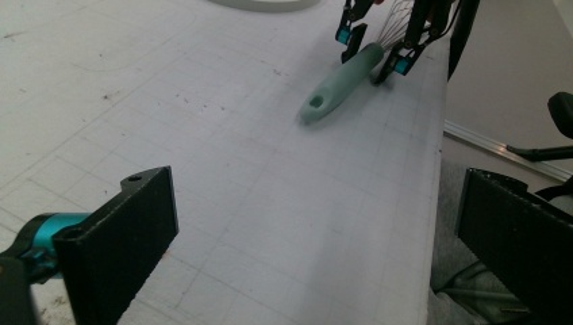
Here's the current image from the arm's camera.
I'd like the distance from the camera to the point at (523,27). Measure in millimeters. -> 2222
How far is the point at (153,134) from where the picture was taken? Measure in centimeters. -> 21.1
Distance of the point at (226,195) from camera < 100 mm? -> No
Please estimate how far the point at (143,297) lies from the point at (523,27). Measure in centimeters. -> 300.7
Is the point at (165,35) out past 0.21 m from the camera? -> Yes
